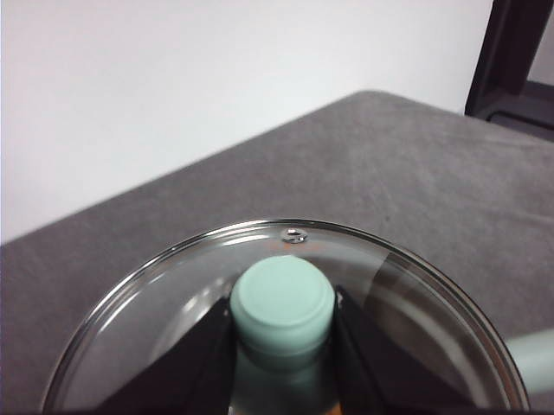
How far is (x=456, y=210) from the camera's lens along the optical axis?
0.513 m

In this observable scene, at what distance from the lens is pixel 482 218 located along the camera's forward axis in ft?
1.641

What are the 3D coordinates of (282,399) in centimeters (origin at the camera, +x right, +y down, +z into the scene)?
(0.0, 5.4, 11.1)

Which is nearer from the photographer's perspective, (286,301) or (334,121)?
(286,301)

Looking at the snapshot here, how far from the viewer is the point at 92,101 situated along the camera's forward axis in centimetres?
46.0

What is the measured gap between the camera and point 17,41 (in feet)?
1.257

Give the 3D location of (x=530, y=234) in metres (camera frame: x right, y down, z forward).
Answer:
(0.297, 0.032, 0.476)

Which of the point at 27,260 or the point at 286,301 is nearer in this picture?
the point at 286,301

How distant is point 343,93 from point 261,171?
32.2cm

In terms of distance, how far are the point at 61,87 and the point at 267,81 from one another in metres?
0.311

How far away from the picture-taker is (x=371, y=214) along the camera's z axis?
1.661 feet

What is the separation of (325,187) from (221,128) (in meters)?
0.194

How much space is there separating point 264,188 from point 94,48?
26.1 centimetres

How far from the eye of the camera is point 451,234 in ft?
1.559

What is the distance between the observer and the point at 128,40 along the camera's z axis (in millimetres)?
459

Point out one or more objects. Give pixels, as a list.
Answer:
- glass lid (174, 303)

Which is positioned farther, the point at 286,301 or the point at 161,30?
the point at 161,30

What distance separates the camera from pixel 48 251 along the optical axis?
0.450 metres
